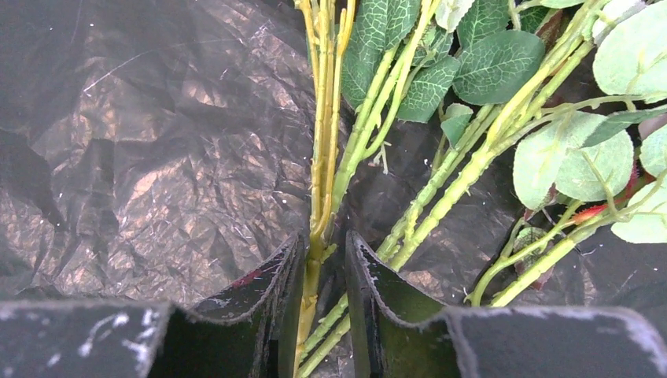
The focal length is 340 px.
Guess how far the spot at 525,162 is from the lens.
5 in.
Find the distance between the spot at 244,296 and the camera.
3 in, roughly.
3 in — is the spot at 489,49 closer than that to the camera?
no
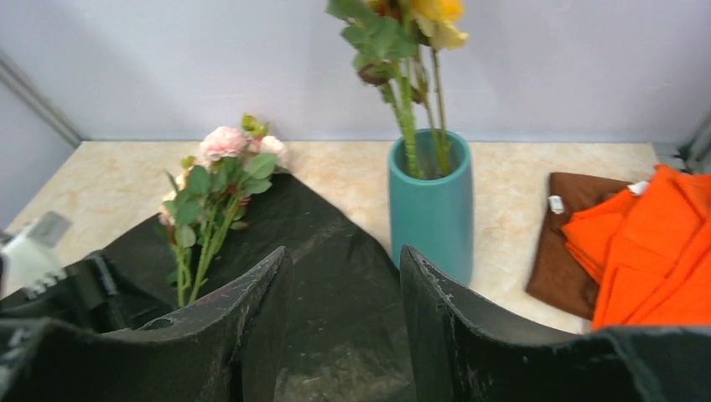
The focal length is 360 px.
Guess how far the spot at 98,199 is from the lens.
27 in.
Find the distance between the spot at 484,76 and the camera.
21 in, roughly.
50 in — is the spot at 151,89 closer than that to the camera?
yes
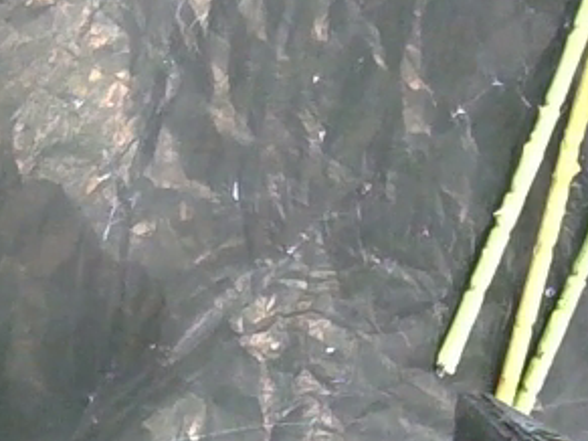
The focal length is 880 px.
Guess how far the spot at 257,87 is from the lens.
9 in.
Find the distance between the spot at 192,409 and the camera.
8 in, roughly.
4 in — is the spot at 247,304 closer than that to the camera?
no
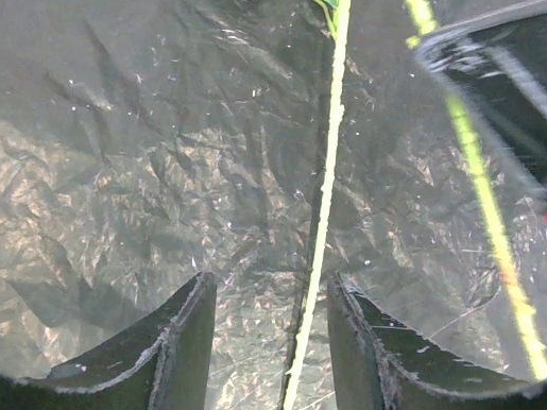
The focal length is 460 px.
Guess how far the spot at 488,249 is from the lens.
11 in.
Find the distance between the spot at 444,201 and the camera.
11 in, roughly.
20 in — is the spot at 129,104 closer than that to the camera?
yes
